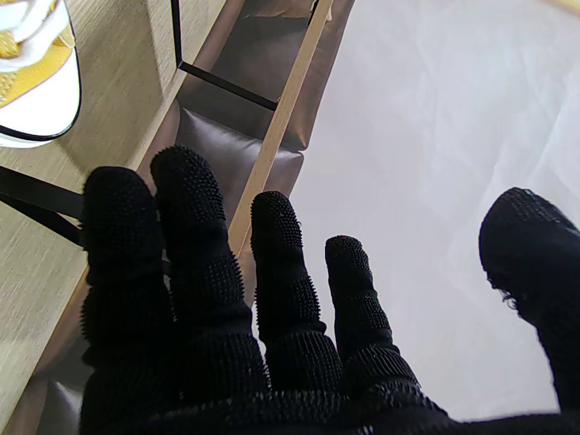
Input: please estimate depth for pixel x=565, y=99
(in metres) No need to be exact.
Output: It's 0.63 metres away.
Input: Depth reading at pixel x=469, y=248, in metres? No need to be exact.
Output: I'd estimate 0.52 metres.
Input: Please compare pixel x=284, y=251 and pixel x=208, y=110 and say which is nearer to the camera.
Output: Pixel x=284, y=251.
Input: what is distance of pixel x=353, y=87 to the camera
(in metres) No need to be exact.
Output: Depth: 0.56 metres.
